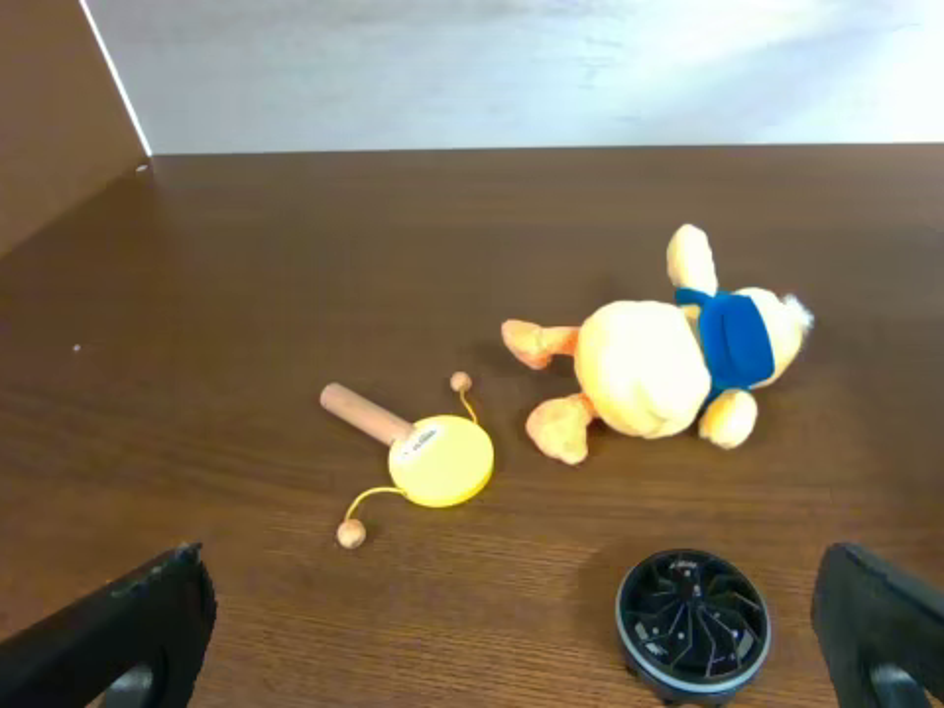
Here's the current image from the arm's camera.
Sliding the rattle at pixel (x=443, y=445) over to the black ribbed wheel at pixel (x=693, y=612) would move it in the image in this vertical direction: down.
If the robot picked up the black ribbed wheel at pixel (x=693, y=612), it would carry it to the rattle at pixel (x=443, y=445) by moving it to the left in the frame.
